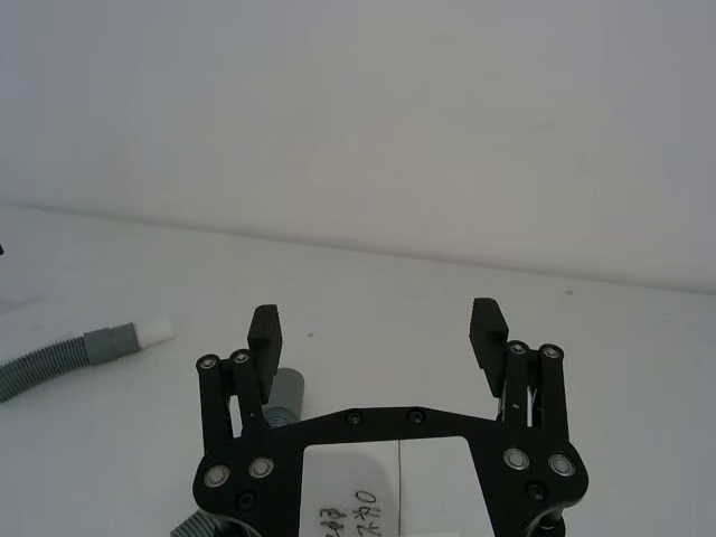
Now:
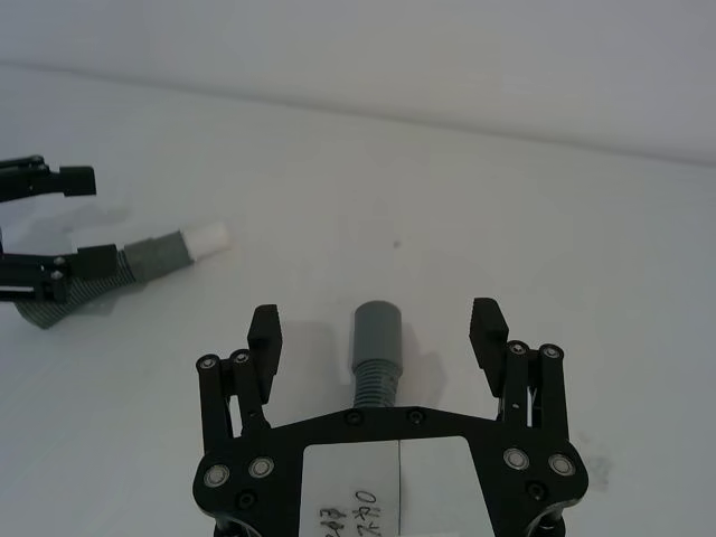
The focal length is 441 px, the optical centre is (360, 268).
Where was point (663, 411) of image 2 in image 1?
hidden
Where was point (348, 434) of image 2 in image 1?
on the gripper
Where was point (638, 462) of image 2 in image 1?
hidden
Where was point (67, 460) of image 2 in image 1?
out of view
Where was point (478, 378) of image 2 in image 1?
hidden
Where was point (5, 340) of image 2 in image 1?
out of view
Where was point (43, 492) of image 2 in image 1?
out of view
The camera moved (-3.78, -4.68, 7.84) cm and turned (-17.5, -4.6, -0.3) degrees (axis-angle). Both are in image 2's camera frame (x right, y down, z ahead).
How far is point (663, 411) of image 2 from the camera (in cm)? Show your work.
Same point in image 1: hidden, so can't triangulate
Depth by eye ≈ 25.8 cm
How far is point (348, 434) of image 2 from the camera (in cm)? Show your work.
Same point in image 1: it moves with the camera, so can't triangulate
Depth by eye ≈ 11.0 cm
